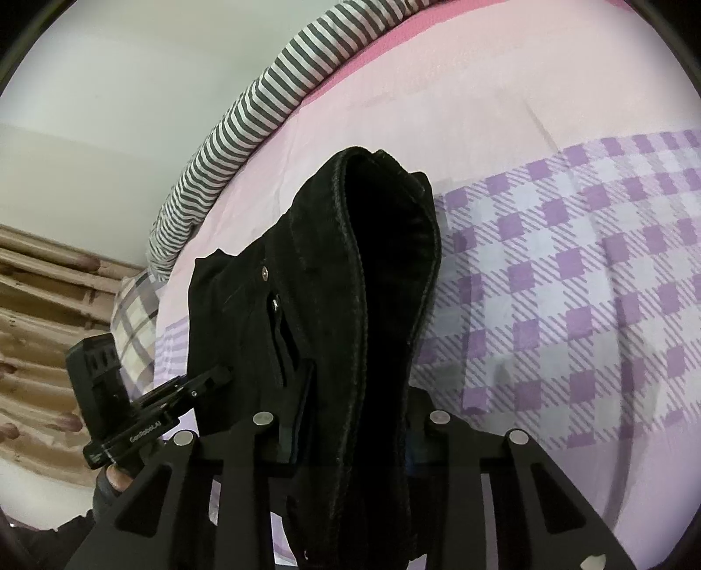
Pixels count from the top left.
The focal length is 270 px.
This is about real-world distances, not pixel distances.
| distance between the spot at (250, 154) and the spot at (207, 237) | 174 millimetres |
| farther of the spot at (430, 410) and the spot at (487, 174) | the spot at (487, 174) |
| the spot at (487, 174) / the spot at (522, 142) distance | 31 millimetres |
